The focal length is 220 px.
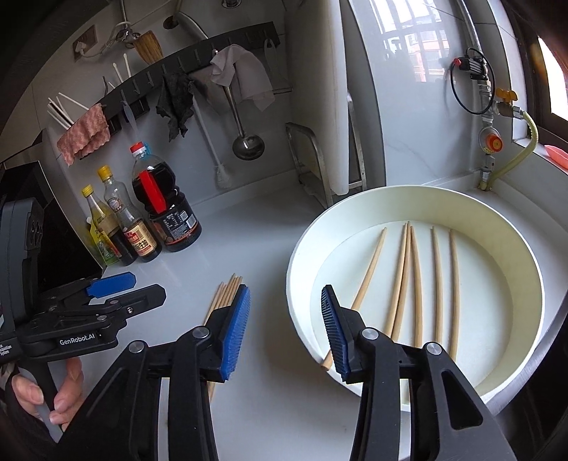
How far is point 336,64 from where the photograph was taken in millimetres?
206

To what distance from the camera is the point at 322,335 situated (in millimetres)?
209

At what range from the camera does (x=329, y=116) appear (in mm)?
265

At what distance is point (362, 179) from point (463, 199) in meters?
0.179

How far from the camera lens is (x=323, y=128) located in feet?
0.942

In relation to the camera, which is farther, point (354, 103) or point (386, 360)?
point (354, 103)

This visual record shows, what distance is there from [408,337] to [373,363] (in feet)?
0.513

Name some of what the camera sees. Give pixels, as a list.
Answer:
- cream round basin (533, 262)

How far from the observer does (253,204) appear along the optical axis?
53.8cm

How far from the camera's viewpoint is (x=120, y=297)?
0.402ft

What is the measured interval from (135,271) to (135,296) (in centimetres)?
42.5

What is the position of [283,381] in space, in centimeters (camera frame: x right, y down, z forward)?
(-0.2, 15.1, 20.2)

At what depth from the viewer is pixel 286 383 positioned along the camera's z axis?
0.652 feet

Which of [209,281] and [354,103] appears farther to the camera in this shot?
[209,281]

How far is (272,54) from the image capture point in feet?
1.103

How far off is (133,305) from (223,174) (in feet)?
1.447

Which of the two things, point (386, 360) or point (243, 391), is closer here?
point (386, 360)

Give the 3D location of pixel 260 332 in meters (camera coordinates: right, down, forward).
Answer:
(-0.031, 0.114, 0.260)
